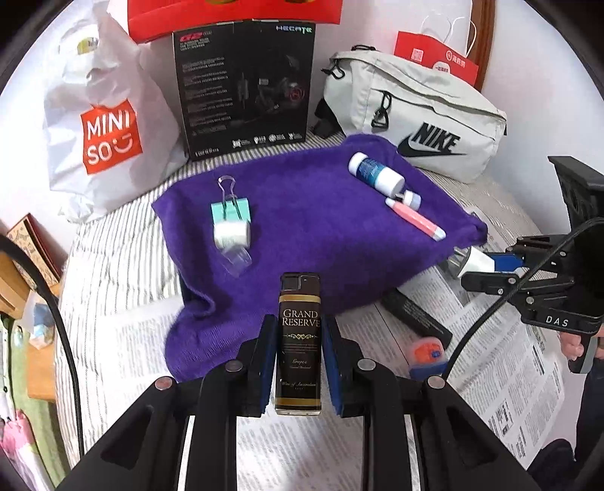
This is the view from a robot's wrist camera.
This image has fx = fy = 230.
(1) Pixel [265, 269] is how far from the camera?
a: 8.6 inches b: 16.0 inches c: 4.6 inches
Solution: a
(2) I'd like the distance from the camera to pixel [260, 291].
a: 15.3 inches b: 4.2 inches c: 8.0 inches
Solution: c
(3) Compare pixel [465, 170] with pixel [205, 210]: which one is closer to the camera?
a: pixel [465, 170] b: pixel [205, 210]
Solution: b
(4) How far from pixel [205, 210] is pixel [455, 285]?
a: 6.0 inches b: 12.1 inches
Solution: b
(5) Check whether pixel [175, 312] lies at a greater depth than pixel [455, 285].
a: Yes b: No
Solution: b
